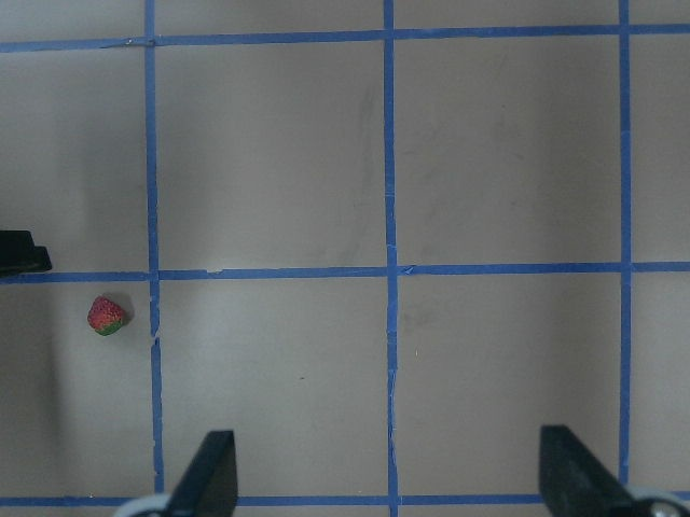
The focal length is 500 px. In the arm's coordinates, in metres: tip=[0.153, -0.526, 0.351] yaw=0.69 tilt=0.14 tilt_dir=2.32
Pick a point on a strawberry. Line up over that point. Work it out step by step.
Strawberry: at (106, 315)
Going straight down, the gripper lands at: (365, 327)
Offset right in the picture ≈ -0.252 m
Offset up in the picture ≈ 0.020 m
Picture right, in the arm's axes = (cos(yaw), sin(yaw)) = (cos(0.69), sin(0.69)) = (0.771, 0.637)
Picture up, in the arm's axes = (-sin(yaw), cos(yaw)) = (-0.637, 0.771)
Move = offset right × picture right + offset up × picture up = -0.252 × (0.771, 0.637) + 0.020 × (-0.637, 0.771) = (-0.207, -0.145) m
New position = tip + move = (0.153, -0.526) + (-0.207, -0.145) = (-0.054, -0.671) m
Distance to move = √((-0.207)² + (-0.145)²) = 0.253 m
Lined up before moving (within 0.02 m)? 0.253 ≥ 0.02, so no
